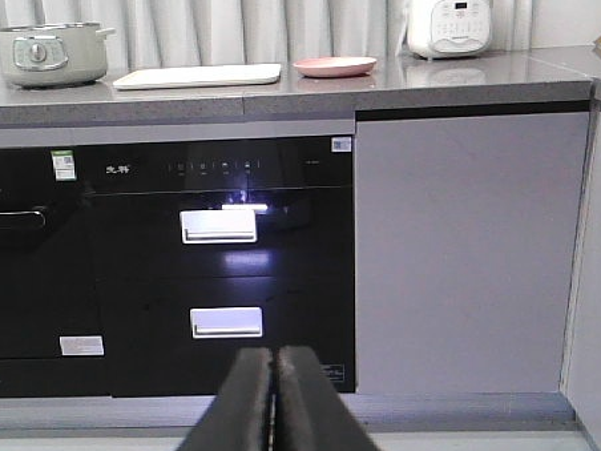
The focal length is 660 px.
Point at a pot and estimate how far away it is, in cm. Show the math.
Location: (39, 53)
Opposite edges: (0, 58), (105, 51)
Span in the image = √((105 − 0)² + (58 − 51)²) = 105 px
Actual span ≈ 23.8 cm
Distance = focal length × actual span ÷ span in the image = 660 × 23.8 ÷ 105 = 149.6 cm
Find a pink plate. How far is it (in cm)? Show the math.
Location: (317, 67)
Opposite edges: (295, 67), (372, 67)
Span in the image = 372 − 295 = 77 px
Actual span ≈ 17.8 cm
Distance = focal length × actual span ÷ span in the image = 660 × 17.8 ÷ 77 = 152.6 cm
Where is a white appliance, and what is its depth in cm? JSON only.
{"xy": [450, 5], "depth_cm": 164.4}
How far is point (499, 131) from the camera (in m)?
1.327
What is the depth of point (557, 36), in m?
1.855
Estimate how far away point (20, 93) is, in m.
1.496
